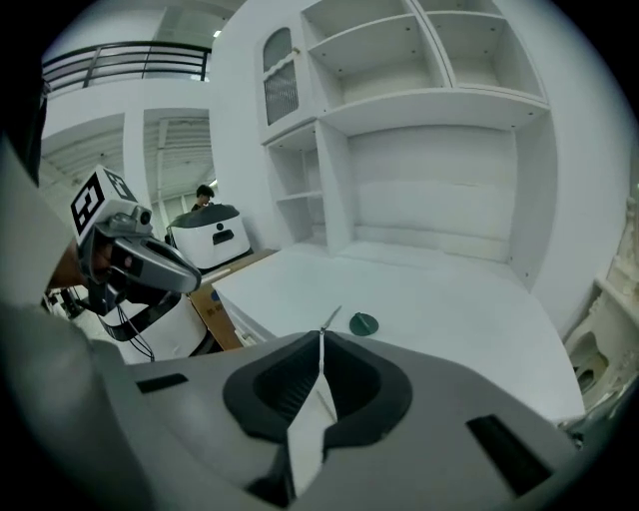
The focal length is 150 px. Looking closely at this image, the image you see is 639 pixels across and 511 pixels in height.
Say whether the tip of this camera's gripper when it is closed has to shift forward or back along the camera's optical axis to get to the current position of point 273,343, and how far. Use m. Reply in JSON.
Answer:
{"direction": "back", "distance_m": 0.023}

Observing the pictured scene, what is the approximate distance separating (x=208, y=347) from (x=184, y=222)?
2.839ft

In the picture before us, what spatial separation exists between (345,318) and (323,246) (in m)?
0.469

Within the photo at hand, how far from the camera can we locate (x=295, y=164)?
695 millimetres

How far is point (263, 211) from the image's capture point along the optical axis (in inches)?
44.09

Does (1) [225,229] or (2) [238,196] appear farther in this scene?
(2) [238,196]

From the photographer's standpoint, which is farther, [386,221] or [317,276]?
[386,221]

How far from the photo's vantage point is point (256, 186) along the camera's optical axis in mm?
1069

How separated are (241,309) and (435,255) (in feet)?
2.217

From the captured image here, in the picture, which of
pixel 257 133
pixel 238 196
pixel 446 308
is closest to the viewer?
pixel 446 308

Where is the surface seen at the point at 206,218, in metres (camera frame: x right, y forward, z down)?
(-0.779, 0.864, -0.265)

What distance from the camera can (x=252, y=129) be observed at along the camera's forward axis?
2.877 ft

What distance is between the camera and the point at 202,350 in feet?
2.486

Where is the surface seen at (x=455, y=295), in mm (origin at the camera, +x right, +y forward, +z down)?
(336, 296, 97)

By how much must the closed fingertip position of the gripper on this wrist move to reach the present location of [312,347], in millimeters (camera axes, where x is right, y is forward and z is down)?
(1, -11, 10)

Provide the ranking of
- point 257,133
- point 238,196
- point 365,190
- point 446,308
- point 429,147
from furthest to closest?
point 238,196
point 257,133
point 365,190
point 429,147
point 446,308

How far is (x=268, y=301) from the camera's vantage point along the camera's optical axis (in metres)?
0.374

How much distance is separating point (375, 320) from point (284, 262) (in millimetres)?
424

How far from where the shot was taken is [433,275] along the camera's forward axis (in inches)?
15.31

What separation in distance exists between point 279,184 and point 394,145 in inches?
20.90

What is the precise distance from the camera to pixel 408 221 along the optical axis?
0.581 metres

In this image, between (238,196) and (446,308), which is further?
(238,196)

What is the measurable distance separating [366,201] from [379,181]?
0.108 metres

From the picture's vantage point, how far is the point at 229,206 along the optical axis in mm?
1034

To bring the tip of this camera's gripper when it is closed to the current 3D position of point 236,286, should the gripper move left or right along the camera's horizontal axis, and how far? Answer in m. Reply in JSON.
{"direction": "left", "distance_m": 0.272}

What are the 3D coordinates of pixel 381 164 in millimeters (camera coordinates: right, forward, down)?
(259, 558, -395)

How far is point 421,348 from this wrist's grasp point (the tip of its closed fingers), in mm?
226
